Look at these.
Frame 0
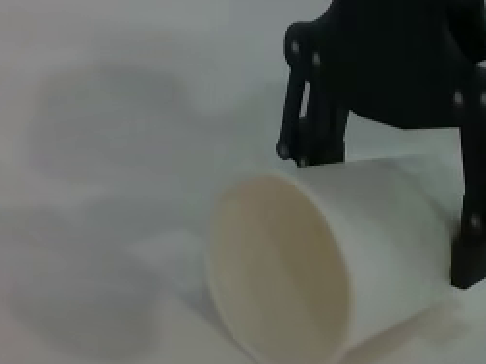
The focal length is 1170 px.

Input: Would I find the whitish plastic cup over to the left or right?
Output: right
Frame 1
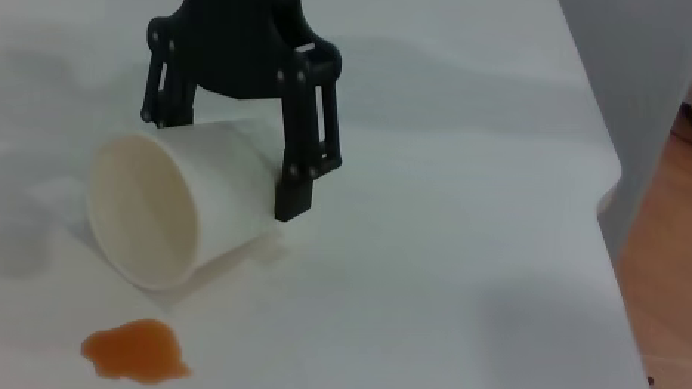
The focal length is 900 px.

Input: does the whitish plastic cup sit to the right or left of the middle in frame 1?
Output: left
